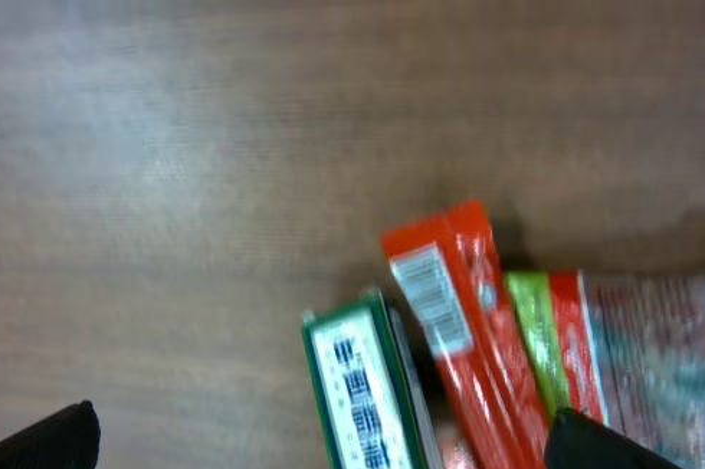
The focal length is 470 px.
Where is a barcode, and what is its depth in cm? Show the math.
Pixel: (420, 271)
Edges: (412, 254), (455, 353)
Apparent span = √((455 − 412)² + (353 − 254)²) = 108 px
Physical span ≈ 3.4 cm
Depth = focal length × physical span / apparent span = 470 × 3.4 / 108 = 14.8 cm
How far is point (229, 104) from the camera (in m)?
0.176
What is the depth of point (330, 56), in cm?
16.3
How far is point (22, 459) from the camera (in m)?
0.072
